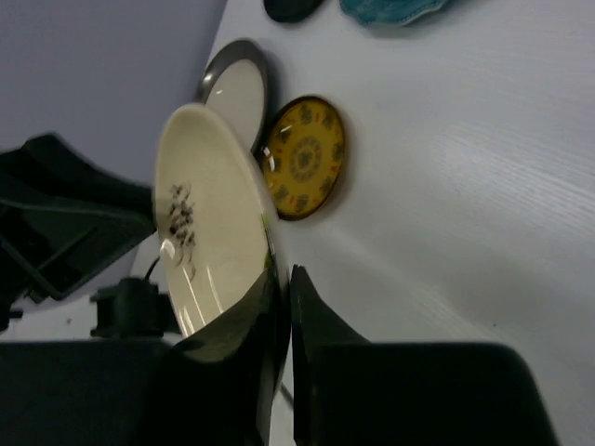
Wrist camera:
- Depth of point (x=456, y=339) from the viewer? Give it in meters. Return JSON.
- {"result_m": 0.291}
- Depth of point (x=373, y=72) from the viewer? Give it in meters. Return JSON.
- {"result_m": 0.374}
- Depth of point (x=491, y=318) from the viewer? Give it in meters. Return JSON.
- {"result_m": 0.274}
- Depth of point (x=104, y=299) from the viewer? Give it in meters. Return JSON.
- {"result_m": 0.493}
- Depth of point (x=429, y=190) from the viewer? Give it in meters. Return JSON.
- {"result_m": 0.319}
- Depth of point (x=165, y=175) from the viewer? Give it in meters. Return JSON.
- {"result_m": 0.211}
